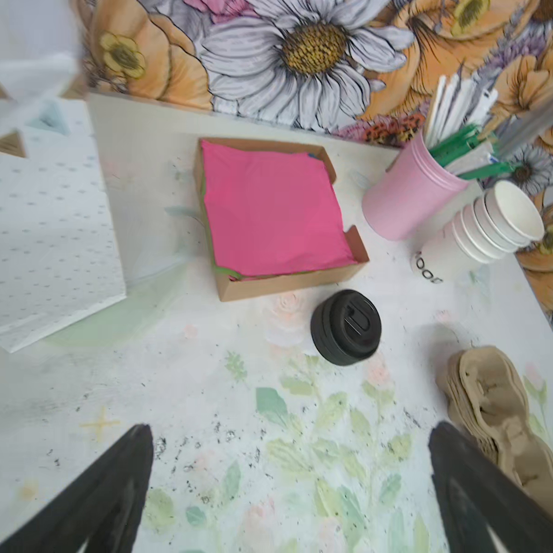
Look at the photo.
Find the boxed pink napkin and give the pixel.
(274,211)
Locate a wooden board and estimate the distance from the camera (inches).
no wooden board in view
